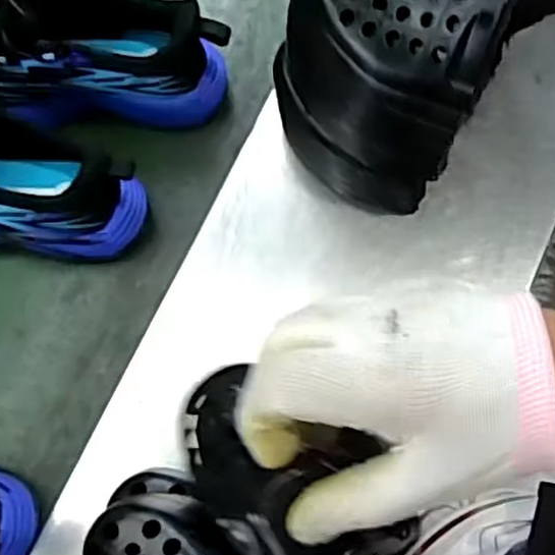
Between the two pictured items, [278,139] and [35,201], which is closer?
[35,201]

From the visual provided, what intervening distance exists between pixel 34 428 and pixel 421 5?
14.79 inches

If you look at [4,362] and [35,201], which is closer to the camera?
[35,201]

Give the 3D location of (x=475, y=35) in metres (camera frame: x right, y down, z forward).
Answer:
(0.104, -0.126, 0.369)

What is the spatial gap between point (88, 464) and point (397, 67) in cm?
32.4

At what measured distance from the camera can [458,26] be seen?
1.230ft

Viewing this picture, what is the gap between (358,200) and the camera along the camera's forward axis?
528 millimetres

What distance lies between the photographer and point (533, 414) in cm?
21.6

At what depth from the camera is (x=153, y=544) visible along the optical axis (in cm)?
35.0

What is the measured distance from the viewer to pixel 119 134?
21.71 inches

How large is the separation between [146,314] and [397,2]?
0.891 ft

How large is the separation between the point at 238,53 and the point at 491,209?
23.9 cm

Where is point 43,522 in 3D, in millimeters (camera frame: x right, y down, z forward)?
(-154, 164, 481)

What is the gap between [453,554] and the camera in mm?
389

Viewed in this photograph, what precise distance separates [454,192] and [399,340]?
13.04 inches

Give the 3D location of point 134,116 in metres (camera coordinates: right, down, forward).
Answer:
(-0.102, -0.116, 0.549)

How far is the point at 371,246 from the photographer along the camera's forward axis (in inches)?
20.51

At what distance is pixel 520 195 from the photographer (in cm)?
51.9

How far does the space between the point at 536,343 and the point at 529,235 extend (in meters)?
0.314

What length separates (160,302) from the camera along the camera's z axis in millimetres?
519
